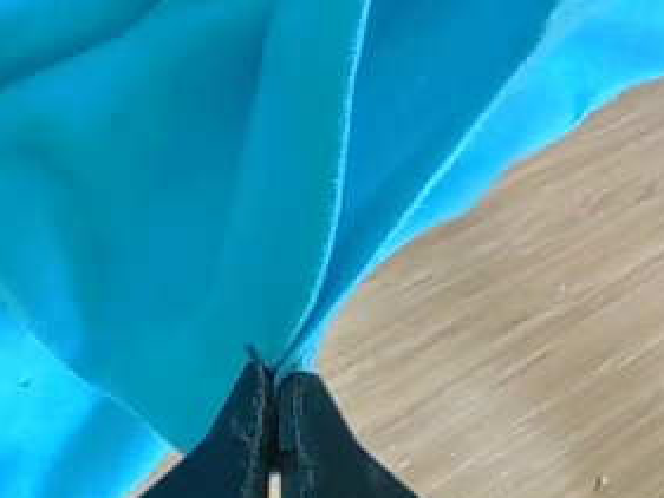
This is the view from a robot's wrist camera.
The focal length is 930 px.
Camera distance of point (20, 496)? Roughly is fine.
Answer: approx. 22cm
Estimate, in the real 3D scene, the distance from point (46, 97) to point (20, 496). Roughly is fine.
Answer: approx. 10cm
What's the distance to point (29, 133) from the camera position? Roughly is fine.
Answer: approx. 18cm
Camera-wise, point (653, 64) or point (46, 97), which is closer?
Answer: point (46, 97)
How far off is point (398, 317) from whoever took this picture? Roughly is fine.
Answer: approx. 30cm
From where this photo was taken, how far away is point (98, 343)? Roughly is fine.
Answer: approx. 17cm
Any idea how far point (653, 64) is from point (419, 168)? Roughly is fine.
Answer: approx. 15cm
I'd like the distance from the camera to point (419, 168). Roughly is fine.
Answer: approx. 18cm
